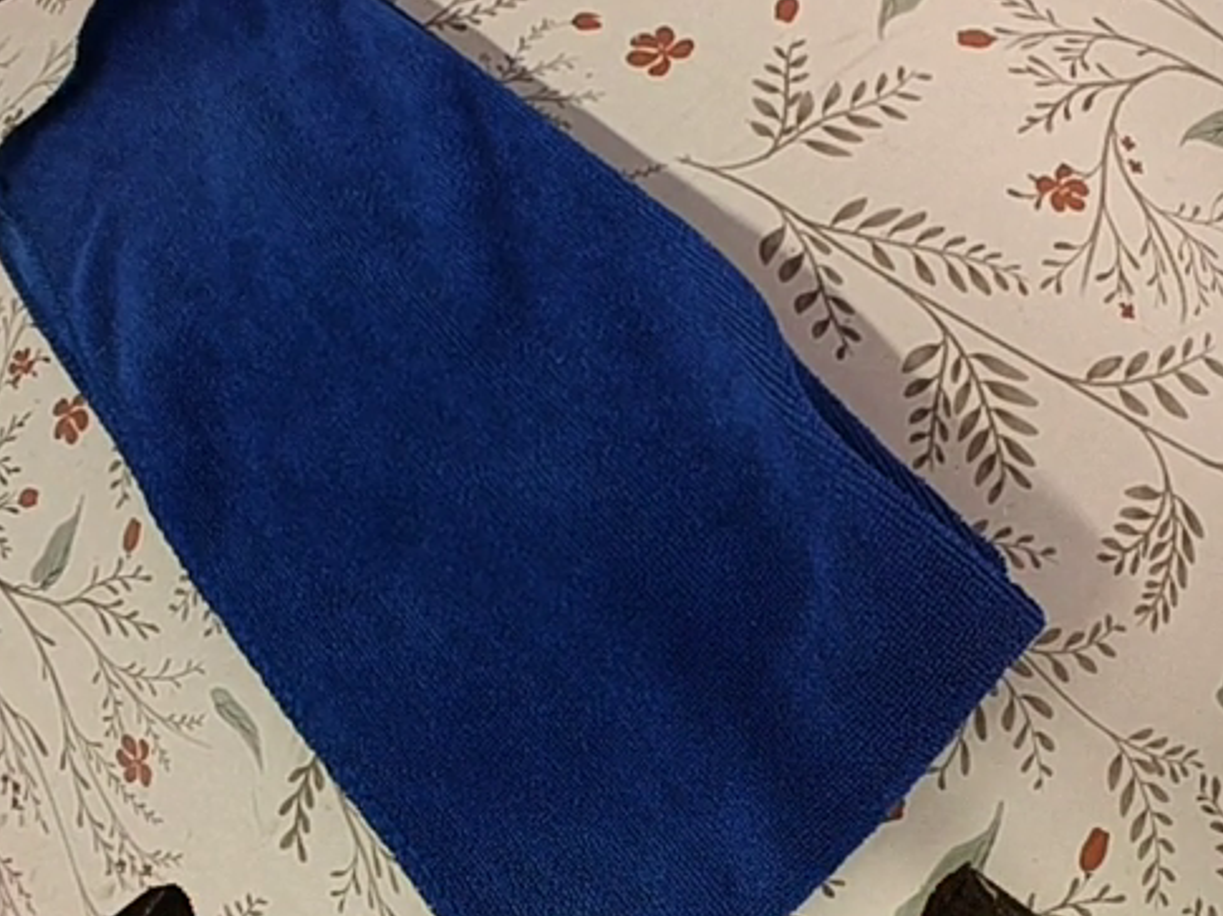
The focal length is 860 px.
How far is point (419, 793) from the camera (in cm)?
17.8
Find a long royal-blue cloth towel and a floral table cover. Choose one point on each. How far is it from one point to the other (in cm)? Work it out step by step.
Long royal-blue cloth towel: at (616, 624), depth: about 17.5 cm
Floral table cover: at (1020, 150), depth: about 17.5 cm
Difference across the image: about 14.8 cm
Depth difference = 17.5 - 17.5 = 0.0 cm
Distance = sqrt(difference across the image^2 + depth difference^2) = sqrt(14.8^2 + 0.0^2) = 14.8 cm
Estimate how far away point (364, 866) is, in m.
0.19
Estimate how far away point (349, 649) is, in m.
0.19
